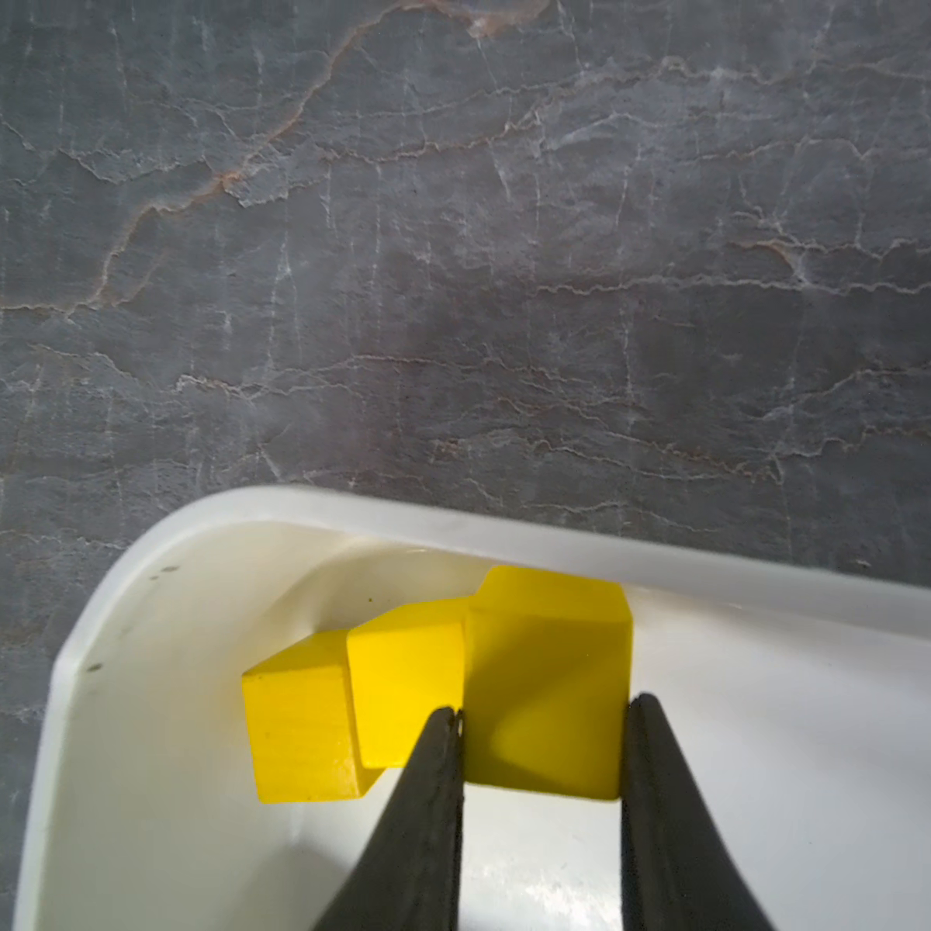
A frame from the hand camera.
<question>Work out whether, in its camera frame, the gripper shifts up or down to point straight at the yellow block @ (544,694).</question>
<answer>up</answer>
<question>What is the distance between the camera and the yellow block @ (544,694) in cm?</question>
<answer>9</answer>
